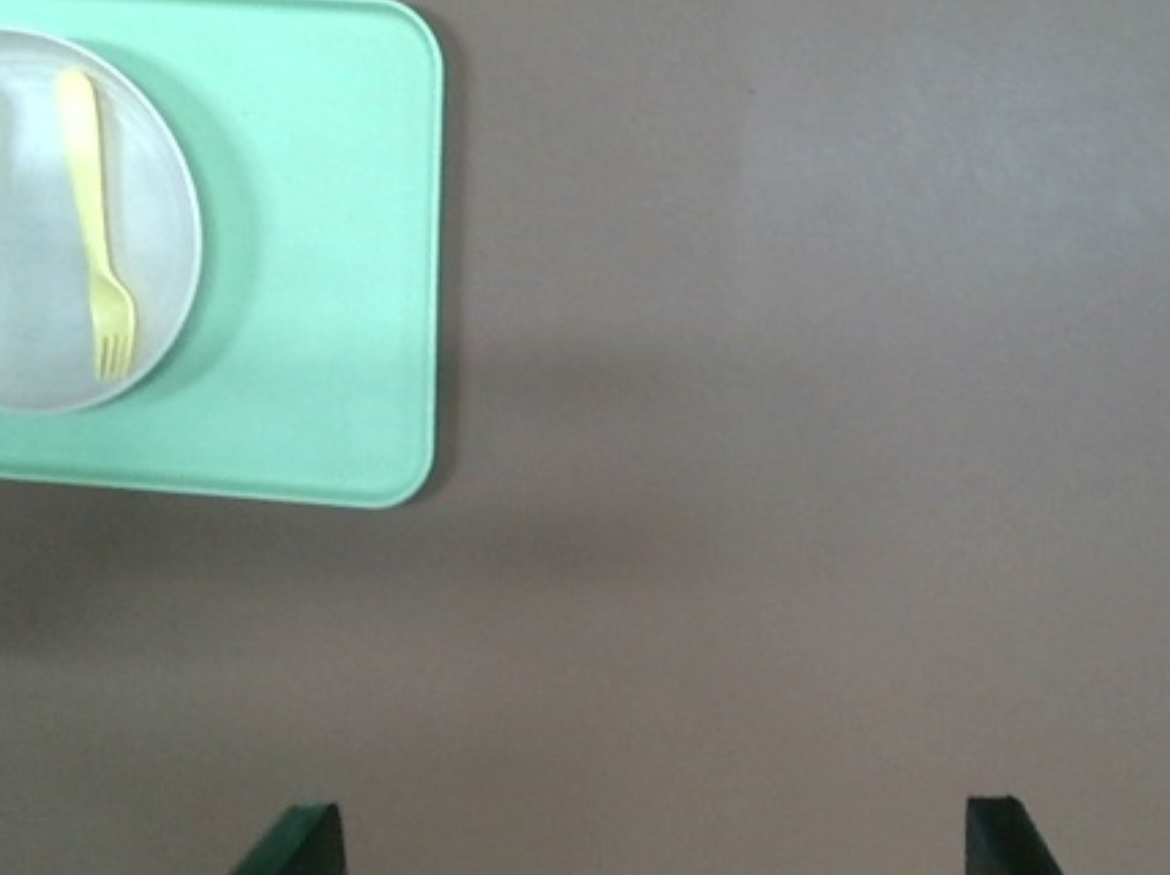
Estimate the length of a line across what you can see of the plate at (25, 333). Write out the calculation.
Real span ≈ 19.9 cm
Edges: (24, 34), (24, 412)
Span in the image = 412 - 34 = 378 px
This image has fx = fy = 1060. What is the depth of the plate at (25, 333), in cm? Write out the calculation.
Depth = focal length * real span / span in the image = 1060 * 19.9 / 378 = 55.8 cm
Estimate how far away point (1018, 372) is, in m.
0.55
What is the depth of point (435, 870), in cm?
61.5
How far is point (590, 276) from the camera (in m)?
0.56
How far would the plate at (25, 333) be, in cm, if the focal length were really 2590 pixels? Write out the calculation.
Depth = focal length * real span / span in the image = 2590 * 19.9 / 378 = 136.4 cm
